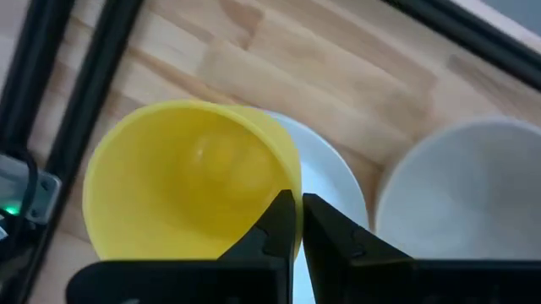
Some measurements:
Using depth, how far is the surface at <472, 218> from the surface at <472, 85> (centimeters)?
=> Approx. 15.7 cm
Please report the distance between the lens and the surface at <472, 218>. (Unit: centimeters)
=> Approx. 32.2 cm
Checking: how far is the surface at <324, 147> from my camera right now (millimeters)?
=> Approx. 270 mm
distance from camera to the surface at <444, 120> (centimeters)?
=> Approx. 27.8 cm
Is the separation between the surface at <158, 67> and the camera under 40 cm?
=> Yes
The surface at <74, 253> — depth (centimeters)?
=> Approx. 30.2 cm
